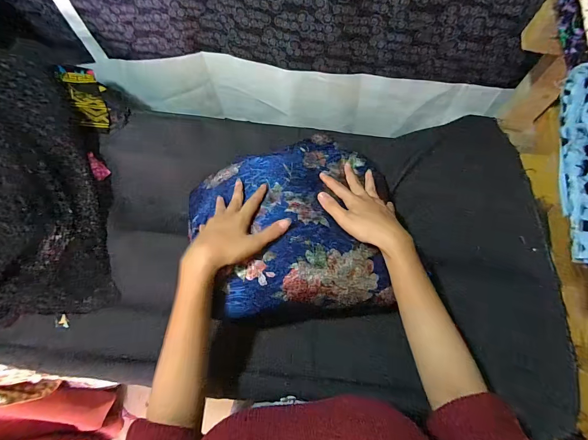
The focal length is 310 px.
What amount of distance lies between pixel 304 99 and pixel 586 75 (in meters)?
0.573

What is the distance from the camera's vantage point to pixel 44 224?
18.49 inches

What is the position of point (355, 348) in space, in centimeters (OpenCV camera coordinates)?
(8.9, 18.6, 44.9)

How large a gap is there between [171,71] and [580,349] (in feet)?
3.152

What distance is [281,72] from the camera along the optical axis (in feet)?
2.445

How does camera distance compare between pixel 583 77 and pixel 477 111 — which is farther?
pixel 477 111

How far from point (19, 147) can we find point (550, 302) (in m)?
0.835

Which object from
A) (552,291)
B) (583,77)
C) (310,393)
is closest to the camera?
(583,77)

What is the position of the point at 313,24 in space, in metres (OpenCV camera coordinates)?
(0.036, -0.370, 0.588)

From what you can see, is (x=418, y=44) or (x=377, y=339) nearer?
(x=377, y=339)

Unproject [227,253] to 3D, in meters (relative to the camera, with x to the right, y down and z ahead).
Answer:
(-0.079, 0.041, 0.371)

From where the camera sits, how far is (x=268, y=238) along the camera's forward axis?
39.8 centimetres

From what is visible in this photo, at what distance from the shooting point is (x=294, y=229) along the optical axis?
41.8 cm

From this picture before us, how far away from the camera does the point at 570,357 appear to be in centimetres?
43.7

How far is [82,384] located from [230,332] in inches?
24.96

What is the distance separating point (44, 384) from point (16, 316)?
0.364 meters

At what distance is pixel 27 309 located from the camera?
449mm

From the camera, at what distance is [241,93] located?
0.830m

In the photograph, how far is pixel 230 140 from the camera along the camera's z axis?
2.005 feet

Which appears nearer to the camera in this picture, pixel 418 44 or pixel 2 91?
pixel 2 91

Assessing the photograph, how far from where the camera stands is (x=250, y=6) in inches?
22.99

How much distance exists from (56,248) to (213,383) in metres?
0.315

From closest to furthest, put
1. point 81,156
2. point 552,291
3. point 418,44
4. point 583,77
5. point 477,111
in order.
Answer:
point 583,77 → point 552,291 → point 81,156 → point 418,44 → point 477,111
